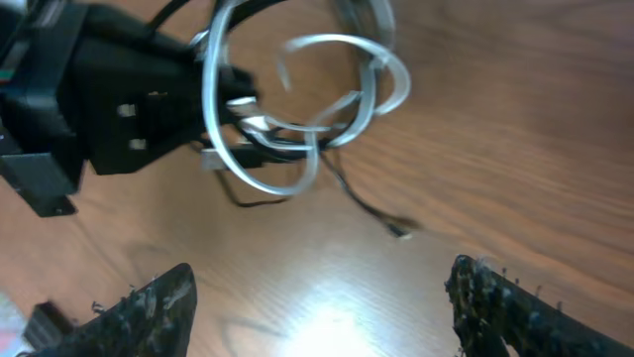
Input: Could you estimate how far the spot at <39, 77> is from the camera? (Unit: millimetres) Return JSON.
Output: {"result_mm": 114}
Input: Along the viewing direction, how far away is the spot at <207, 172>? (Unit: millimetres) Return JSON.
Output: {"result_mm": 468}
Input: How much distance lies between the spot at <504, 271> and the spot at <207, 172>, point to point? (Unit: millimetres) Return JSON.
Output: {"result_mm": 387}
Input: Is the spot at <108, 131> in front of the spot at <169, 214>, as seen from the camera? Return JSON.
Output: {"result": true}
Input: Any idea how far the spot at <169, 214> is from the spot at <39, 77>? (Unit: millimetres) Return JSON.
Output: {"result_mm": 401}
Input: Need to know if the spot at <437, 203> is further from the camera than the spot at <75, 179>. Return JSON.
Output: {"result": true}
